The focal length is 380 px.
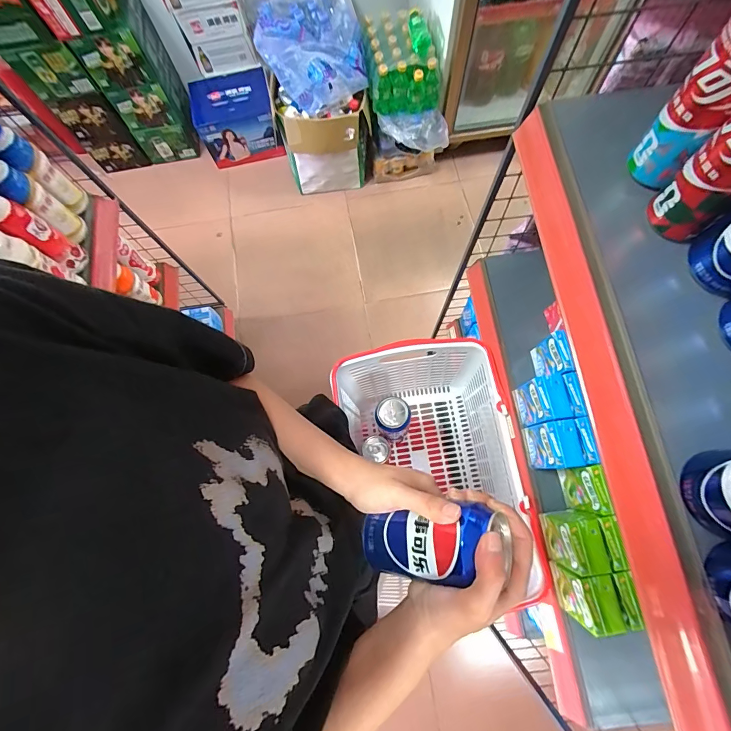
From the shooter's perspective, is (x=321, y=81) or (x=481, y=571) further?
(x=321, y=81)

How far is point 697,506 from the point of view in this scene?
283 millimetres

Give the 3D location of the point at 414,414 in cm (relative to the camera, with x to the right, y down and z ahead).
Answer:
(11.8, 11.3, 90.1)

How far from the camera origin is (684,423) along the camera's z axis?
0.372 meters

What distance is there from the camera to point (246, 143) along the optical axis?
1539mm

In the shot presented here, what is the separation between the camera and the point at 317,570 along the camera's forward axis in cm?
31.6

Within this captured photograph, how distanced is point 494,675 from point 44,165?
5.583 ft

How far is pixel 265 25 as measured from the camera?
124.4cm

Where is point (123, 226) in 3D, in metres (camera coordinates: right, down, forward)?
(-0.561, -0.325, 0.894)

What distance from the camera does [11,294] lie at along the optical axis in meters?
0.173

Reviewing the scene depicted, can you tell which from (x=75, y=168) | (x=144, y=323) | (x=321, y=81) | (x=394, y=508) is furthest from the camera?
(x=321, y=81)

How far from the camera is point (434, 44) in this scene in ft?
4.165

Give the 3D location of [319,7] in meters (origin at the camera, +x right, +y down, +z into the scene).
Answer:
(-0.150, -1.194, 1.245)

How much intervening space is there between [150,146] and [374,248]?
3.347 ft

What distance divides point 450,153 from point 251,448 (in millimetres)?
1756

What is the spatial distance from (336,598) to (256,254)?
147.0 cm

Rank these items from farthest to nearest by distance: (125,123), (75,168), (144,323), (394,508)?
(125,123) > (75,168) > (394,508) > (144,323)

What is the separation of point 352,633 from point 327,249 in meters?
1.406

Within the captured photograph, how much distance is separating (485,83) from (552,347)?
147.1cm

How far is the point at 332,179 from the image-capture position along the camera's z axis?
1559mm

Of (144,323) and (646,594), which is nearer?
(144,323)

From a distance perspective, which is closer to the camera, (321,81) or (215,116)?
(321,81)

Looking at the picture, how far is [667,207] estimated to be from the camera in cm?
34.0
